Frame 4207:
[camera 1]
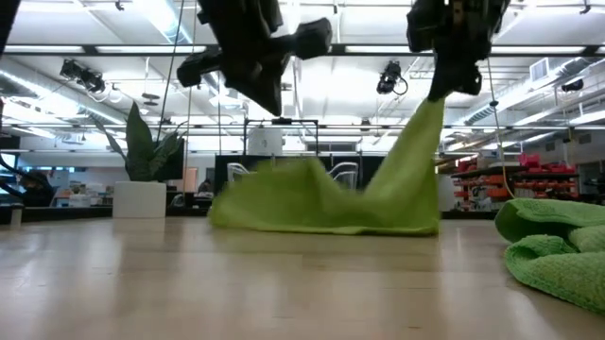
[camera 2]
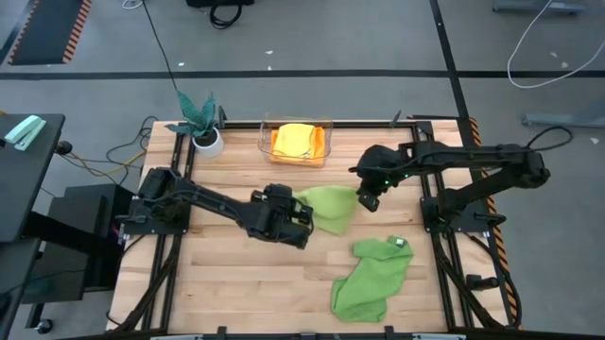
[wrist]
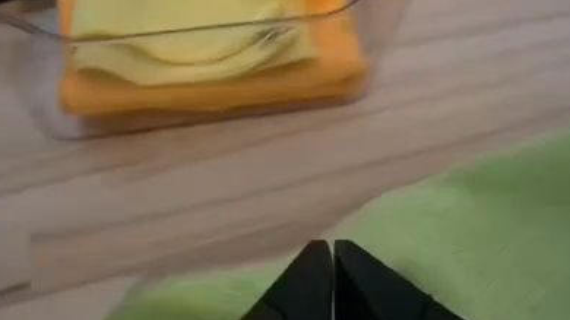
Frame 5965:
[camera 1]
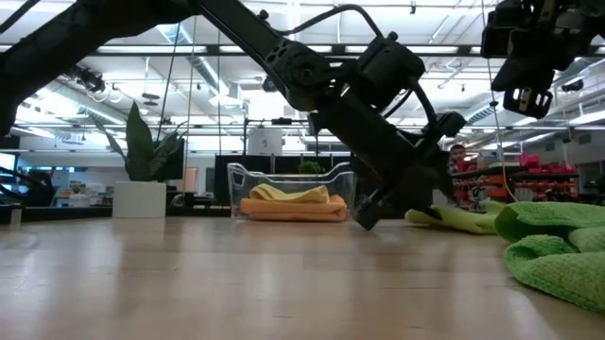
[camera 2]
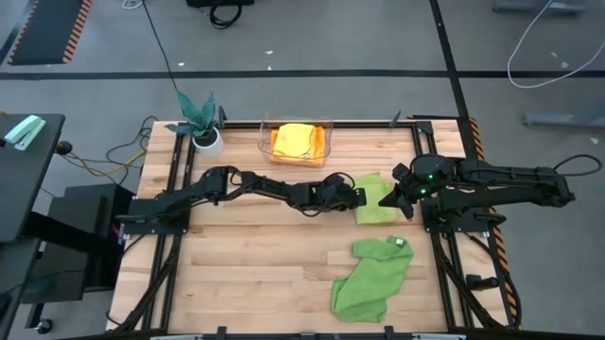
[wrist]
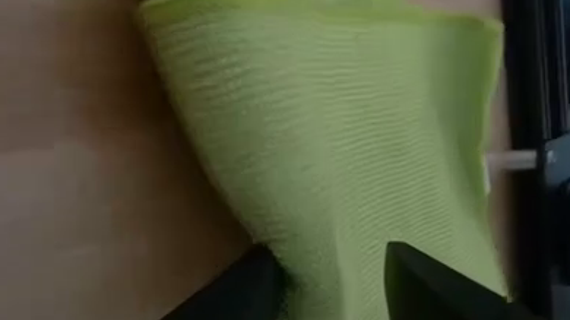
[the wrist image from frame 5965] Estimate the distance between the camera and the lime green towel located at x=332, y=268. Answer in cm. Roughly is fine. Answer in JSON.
{"estimate_cm": 11}
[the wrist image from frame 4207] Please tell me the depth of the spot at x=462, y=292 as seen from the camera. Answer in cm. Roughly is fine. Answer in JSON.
{"estimate_cm": 25}
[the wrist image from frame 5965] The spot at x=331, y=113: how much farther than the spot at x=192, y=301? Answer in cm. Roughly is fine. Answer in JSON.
{"estimate_cm": 6}
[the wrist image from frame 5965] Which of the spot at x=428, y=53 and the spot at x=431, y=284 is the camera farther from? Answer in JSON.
{"estimate": "spot at x=428, y=53"}
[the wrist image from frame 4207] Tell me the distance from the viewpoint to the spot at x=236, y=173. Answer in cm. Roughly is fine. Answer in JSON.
{"estimate_cm": 30}
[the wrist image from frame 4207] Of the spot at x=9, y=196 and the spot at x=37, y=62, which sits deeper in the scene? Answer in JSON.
{"estimate": "spot at x=37, y=62"}
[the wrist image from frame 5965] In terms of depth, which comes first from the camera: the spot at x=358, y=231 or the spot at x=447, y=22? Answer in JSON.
{"estimate": "spot at x=358, y=231"}
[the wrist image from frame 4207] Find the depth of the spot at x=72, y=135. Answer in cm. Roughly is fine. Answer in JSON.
{"estimate_cm": 31}
